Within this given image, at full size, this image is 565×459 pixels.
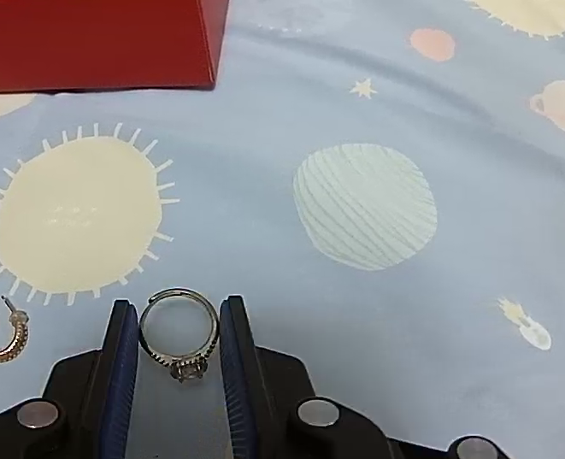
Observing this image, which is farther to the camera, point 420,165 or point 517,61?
point 517,61

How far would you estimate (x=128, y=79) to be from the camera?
186 mm

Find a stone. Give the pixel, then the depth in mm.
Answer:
[187,369], 139 mm

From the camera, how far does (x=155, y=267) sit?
15.6cm

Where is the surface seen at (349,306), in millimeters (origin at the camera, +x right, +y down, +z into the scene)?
(19, 22, 150)

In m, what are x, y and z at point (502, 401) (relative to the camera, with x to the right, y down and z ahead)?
(0.064, 0.049, 0.134)

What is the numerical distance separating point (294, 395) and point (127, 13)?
0.133 meters

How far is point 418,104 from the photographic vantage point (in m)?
0.189

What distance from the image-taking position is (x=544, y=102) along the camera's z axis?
0.624 ft

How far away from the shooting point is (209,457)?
12.7 cm

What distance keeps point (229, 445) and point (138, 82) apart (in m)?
0.134

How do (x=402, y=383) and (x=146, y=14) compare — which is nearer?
(x=402, y=383)

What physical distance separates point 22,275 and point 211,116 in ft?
0.284

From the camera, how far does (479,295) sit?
15.1 cm

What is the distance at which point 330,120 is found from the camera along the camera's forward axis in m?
0.185

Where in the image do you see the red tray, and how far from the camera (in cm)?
(39, 42), 16.9 cm

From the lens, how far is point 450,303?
150mm

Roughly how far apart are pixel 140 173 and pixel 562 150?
15.6 centimetres

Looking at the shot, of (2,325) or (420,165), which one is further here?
(420,165)
